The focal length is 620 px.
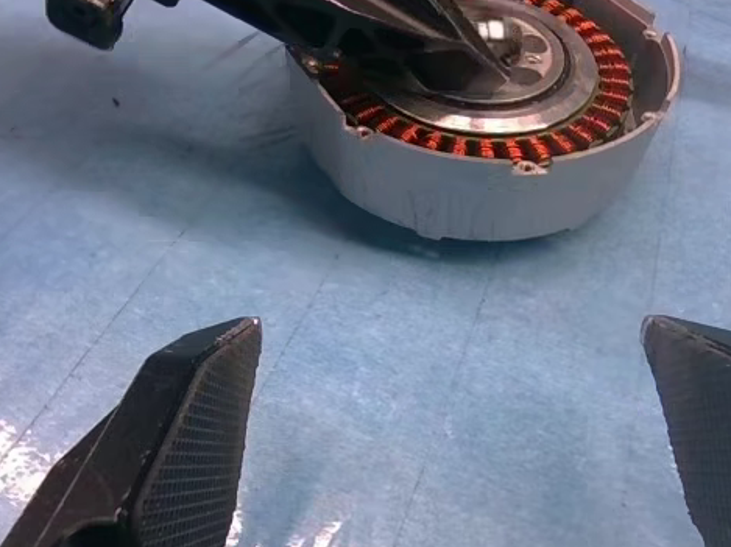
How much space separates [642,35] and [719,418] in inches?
4.50

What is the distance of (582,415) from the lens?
0.407 ft

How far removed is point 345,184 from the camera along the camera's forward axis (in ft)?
0.47

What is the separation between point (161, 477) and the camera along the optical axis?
6.4 cm

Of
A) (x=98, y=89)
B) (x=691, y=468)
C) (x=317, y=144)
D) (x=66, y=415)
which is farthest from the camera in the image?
(x=98, y=89)

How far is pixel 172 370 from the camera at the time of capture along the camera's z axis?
0.08m

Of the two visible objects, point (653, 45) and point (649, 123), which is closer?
point (649, 123)

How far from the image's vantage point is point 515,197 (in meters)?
0.13

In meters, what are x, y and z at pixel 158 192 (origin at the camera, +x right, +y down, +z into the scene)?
(-0.052, -0.020, 0.156)

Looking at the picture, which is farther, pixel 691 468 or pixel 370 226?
pixel 370 226

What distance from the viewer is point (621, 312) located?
0.457 feet

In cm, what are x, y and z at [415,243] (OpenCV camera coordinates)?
(1.2, -0.7, 14.9)

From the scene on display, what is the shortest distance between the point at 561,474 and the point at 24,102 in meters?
0.17

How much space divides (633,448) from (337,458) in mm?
59

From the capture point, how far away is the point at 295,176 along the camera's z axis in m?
0.16

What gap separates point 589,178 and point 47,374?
119 mm

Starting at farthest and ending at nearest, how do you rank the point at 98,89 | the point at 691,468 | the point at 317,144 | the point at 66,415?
the point at 98,89 > the point at 317,144 > the point at 66,415 > the point at 691,468

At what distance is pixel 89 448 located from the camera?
6.9 cm

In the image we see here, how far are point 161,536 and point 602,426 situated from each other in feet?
0.30

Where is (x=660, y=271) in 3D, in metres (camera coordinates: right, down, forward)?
(0.072, 0.000, 0.147)

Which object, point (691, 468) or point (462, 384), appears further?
point (462, 384)

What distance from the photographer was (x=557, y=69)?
5.82 inches

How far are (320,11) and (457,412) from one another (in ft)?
0.28
